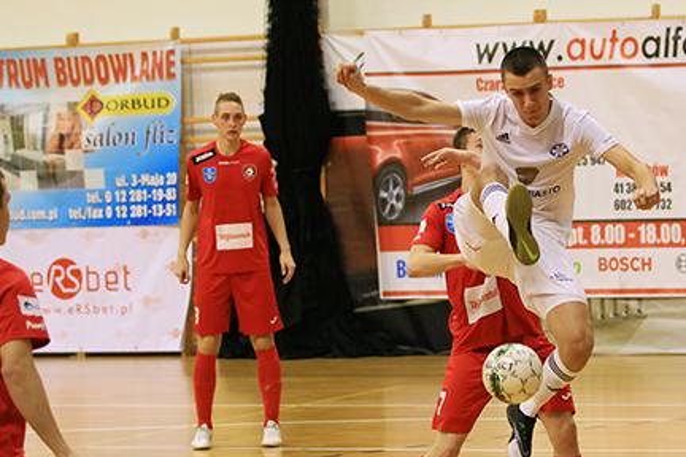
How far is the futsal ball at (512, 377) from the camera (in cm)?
1050.3
